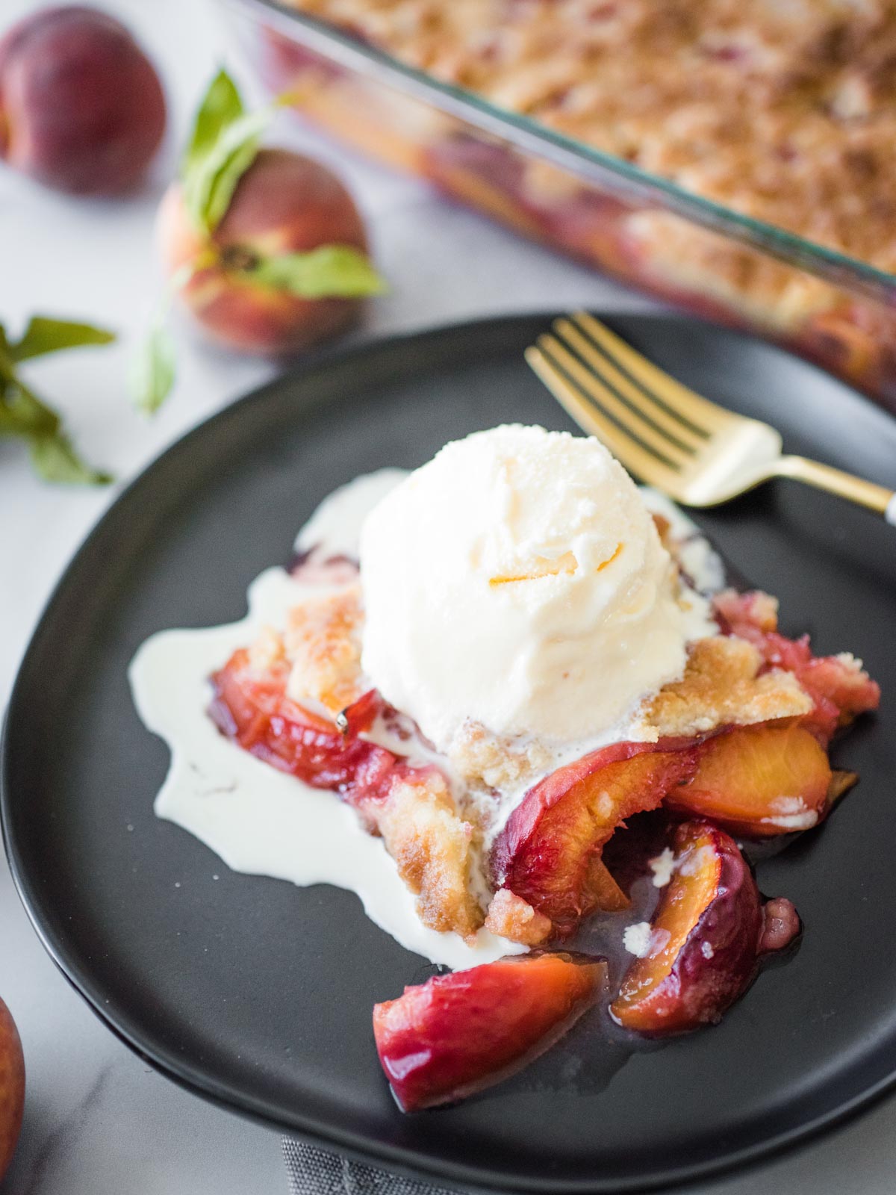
(1) The peach cobbler serving at (546, 746) to the plum slice at (481, 1025), how far? Use a full sentence.
Solution: Between the peach cobbler serving at (546, 746) and the plum slice at (481, 1025), the distance is 6.2 cm.
(2) Is the distance from the camera to the peach cobbler serving at (546, 746) smaller than the distance from the camera to the blurred background fruit at (257, 238)? Reply YES or NO.
Solution: YES.
(3) what depth is the plum slice at (481, 1025) at
Use a full sentence.
Solution: As far as I can tell, the plum slice at (481, 1025) is 32.1 cm from the camera.
(4) Please report the distance between the lens and the surface at (13, 428). Use a full sentence.
Solution: From the viewpoint of this photo, the surface at (13, 428) is 46.7 cm away.
(5) How far do you reckon the blurred background fruit at (257, 238) is from the scoop of vanilla ice cream at (519, 591)? Use a full sentence.
Solution: Measured point to point, the blurred background fruit at (257, 238) and the scoop of vanilla ice cream at (519, 591) are 15.5 cm apart.
(6) Need depth of the scoop of vanilla ice cream at (519, 591) from the camera. Use a full sentence.
Solution: Looking through the camera, the scoop of vanilla ice cream at (519, 591) is about 35.3 cm away.
(7) Depth estimate for the surface at (781, 669), please. Use a full sentence.
Solution: The camera is separated from the surface at (781, 669) by 36.9 cm.
